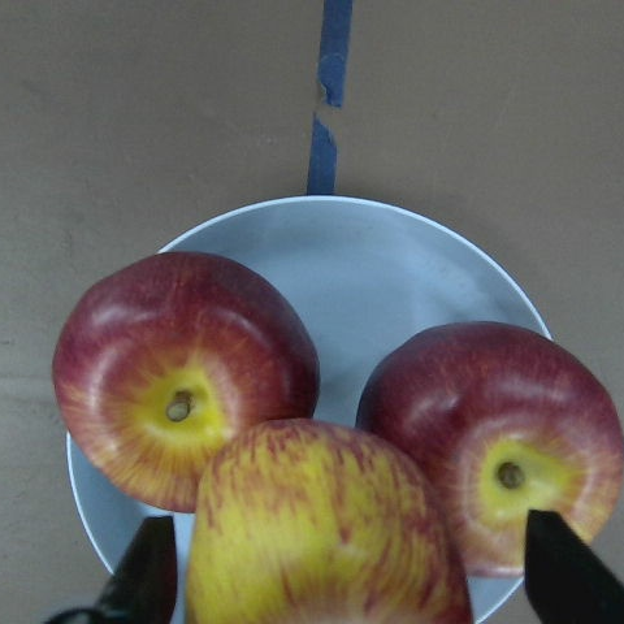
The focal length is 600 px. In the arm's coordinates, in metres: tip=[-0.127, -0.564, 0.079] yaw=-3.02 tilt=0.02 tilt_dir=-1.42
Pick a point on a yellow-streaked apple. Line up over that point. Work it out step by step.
Yellow-streaked apple: at (326, 532)
Going straight down, the gripper lands at: (333, 439)
Offset right in the image ≈ -0.007 m
Offset up in the image ≈ 0.020 m, after correcting for the viewing angle (in raw pixels, the point is below the landing spot)
Image right, in the arm's axes = (cos(yaw), sin(yaw)) = (cos(-3.02), sin(-3.02)) = (-0.993, -0.121)
Image up, in the arm's axes = (-sin(yaw), cos(yaw)) = (0.121, -0.993)
Move = offset right × image right + offset up × image up = -0.007 × (-0.993, -0.121) + 0.020 × (0.121, -0.993) = (0.009, -0.019) m
New position = tip + move = (-0.127, -0.564) + (0.009, -0.019) = (-0.118, -0.583) m
Distance to move = √(0.009² + (-0.019)²) = 0.021 m
Already lined up (within 0.02 m)? 0.021 ≥ 0.02, so no
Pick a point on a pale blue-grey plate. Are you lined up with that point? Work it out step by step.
Pale blue-grey plate: at (380, 261)
Going straight down, the gripper lands at: (333, 439)
Offset right in the image ≈ 0.018 m
Offset up in the image ≈ 0.069 m
Image right, in the arm's axes = (cos(yaw), sin(yaw)) = (cos(-3.02), sin(-3.02)) = (-0.993, -0.121)
Image up, in the arm's axes = (-sin(yaw), cos(yaw)) = (0.121, -0.993)
Move = offset right × image right + offset up × image up = 0.018 × (-0.993, -0.121) + 0.069 × (0.121, -0.993) = (-0.010, -0.071) m
New position = tip + move = (-0.127, -0.564) + (-0.010, -0.071) = (-0.137, -0.635) m
Distance to move = √((-0.010)² + (-0.071)²) = 0.072 m
Lined up (within 0.02 m)? 0.072 ≥ 0.02, so no
